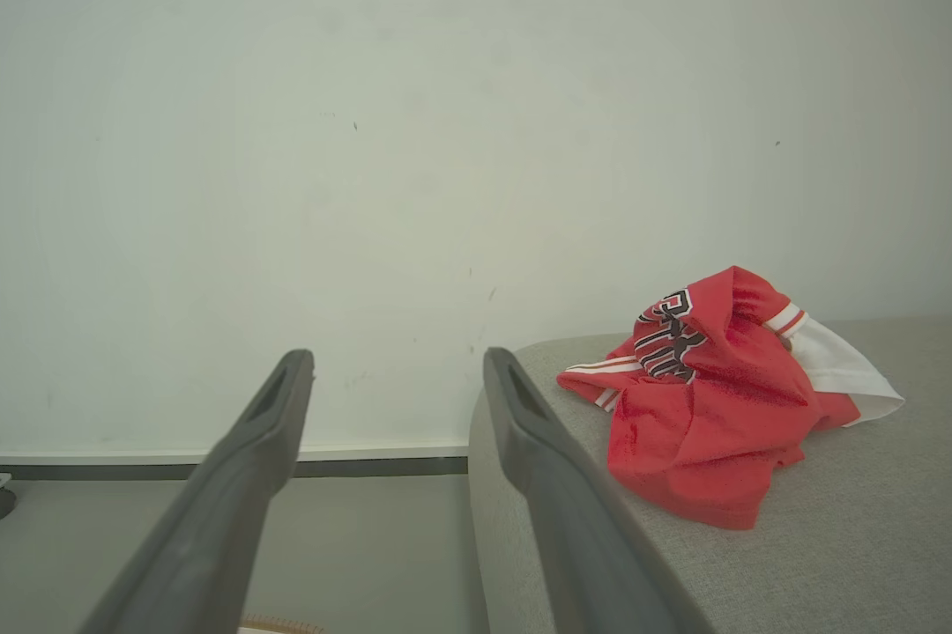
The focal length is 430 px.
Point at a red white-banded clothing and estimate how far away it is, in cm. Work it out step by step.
Position in the image: (717, 399)
Edge pixels: (650, 306), (781, 465)
Size in the image = sqrt((781 - 650)^2 + (465 - 306)^2) = 206 px
Real size ≈ 14.1 cm
Depth = focal length * real size / size in the image = 430 * 14.1 / 206 = 29.4 cm
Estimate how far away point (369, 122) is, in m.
0.536
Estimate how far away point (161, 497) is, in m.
0.743
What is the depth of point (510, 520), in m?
0.352
